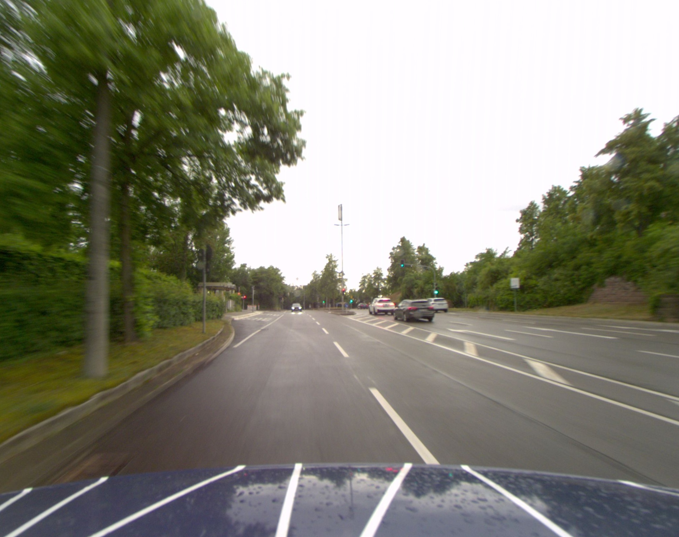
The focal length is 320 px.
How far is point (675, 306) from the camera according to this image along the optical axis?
52.6 ft

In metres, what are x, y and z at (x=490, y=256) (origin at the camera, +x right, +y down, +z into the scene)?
(18.90, -1.27, 44.99)

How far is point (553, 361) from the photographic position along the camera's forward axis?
875cm

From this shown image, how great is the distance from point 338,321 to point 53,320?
769 inches

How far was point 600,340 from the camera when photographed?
12583 mm

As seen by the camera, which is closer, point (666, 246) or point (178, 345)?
point (178, 345)

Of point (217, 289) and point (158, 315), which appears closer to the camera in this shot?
point (158, 315)

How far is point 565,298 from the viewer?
87.8 feet

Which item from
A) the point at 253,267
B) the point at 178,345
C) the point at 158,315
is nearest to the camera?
the point at 178,345

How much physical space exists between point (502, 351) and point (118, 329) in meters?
10.8

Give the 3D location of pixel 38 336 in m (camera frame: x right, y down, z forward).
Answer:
(-4.96, 1.10, 4.64)

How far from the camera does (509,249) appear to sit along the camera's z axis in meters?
43.8

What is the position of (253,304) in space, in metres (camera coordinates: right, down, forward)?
(-19.38, 7.96, 68.78)

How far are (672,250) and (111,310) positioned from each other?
2156 cm

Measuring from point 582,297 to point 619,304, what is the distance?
10.8ft

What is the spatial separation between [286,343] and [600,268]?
891 inches

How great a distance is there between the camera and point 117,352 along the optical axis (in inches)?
246

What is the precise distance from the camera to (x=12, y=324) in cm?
418

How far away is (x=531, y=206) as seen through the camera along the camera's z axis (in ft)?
191

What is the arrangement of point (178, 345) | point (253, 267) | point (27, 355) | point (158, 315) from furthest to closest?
point (253, 267) → point (158, 315) → point (178, 345) → point (27, 355)

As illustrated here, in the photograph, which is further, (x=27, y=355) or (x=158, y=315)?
(x=158, y=315)

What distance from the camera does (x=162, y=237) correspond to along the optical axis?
9.33m

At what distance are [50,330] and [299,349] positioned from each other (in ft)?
22.2
